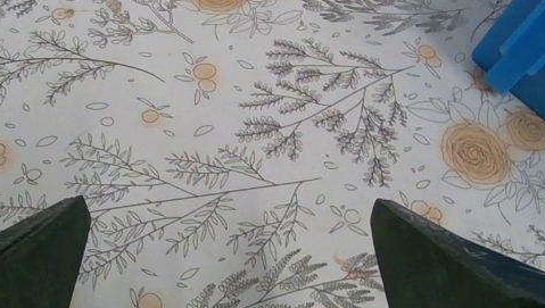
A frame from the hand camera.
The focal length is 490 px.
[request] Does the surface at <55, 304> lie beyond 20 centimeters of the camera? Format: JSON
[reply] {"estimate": false}
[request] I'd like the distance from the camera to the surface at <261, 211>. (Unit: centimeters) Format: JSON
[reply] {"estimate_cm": 24.1}
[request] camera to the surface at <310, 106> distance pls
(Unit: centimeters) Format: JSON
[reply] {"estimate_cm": 27.6}
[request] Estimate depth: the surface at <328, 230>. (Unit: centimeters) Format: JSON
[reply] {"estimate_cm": 24.3}
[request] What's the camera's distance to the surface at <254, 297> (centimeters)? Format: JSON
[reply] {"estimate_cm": 22.1}
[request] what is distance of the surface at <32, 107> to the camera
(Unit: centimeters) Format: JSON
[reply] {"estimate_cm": 24.6}
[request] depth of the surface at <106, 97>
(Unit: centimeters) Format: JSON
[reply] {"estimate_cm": 25.7}
